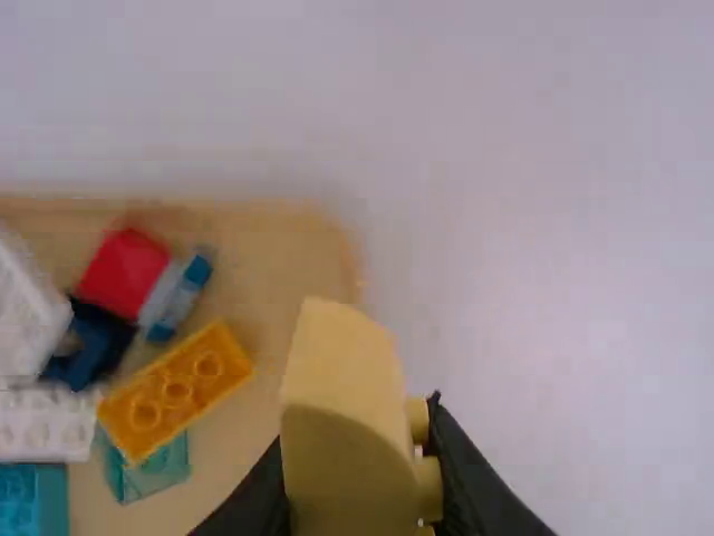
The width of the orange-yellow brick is 32mm.
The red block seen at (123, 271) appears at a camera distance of 194mm.
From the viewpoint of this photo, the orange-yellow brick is 197mm away.
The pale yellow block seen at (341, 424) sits 63mm from the camera.
